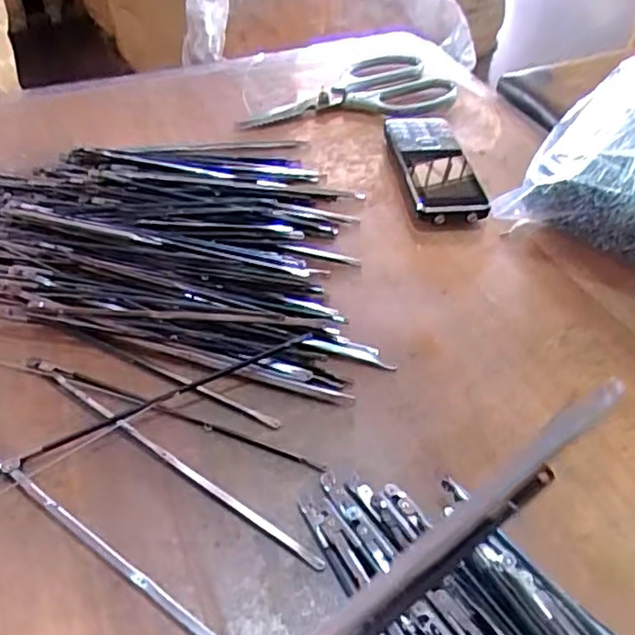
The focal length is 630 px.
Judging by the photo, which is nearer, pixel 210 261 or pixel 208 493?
pixel 208 493

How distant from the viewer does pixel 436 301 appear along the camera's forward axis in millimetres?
396

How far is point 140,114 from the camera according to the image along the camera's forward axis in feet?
1.732

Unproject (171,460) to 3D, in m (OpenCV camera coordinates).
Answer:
(-0.070, 0.068, 0.303)

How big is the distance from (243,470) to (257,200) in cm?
20.1

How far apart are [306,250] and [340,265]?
0.025 metres

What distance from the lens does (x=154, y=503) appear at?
29.2 centimetres

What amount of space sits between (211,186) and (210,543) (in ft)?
0.818

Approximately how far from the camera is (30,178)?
0.439m

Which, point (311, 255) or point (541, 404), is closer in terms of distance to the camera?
point (541, 404)

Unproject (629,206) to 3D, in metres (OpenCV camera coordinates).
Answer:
(0.188, -0.067, 0.383)

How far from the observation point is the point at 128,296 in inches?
14.30

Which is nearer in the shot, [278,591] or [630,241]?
[278,591]

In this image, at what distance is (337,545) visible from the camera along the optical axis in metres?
0.278

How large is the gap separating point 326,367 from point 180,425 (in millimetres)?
83

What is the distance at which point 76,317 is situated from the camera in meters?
0.357

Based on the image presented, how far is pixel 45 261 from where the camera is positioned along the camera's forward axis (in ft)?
1.232

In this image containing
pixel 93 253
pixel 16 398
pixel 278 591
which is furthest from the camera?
pixel 93 253

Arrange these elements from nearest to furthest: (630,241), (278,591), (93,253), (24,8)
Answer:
(278,591), (93,253), (630,241), (24,8)

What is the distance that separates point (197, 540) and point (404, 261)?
22.7 cm

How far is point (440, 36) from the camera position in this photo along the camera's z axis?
2.414 ft

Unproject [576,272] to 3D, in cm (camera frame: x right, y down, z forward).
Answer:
(17.1, -3.0, 41.7)

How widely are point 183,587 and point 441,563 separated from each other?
181 mm
